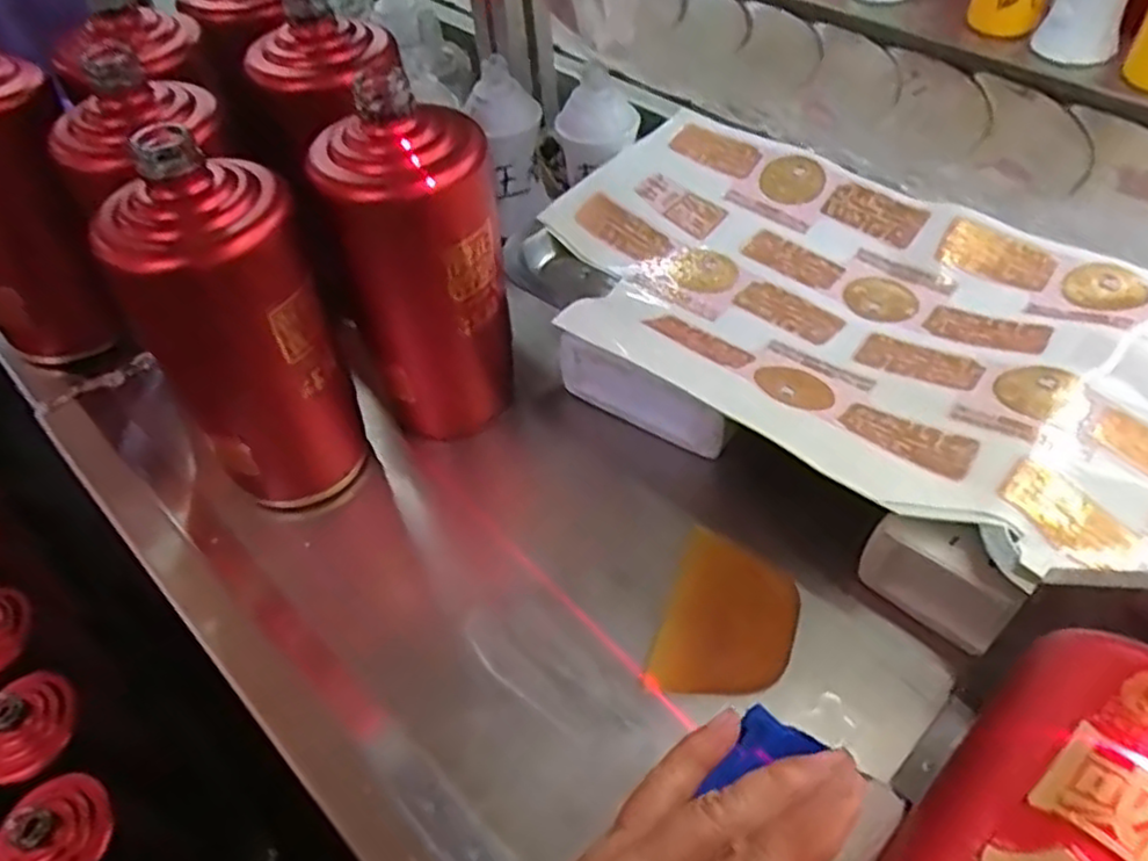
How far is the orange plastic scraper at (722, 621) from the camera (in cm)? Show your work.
Opposite edges: (724, 536), (671, 693)
True span ≈ 7.8 cm
Span in pixels = √((724 - 671)² + (693 - 536)²) = 166 px
Focal length ≈ 800 px
Distance = focal length × true span / span in pixels = 800 × 7.8 / 166 = 37.6 cm
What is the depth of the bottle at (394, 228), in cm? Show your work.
Opposite edges: (365, 70), (486, 423)
True span ≈ 19.4 cm
Span in pixels = √((486 - 365)² + (423 - 70)²) = 373 px
Distance = focal length × true span / span in pixels = 800 × 19.4 / 373 = 41.6 cm
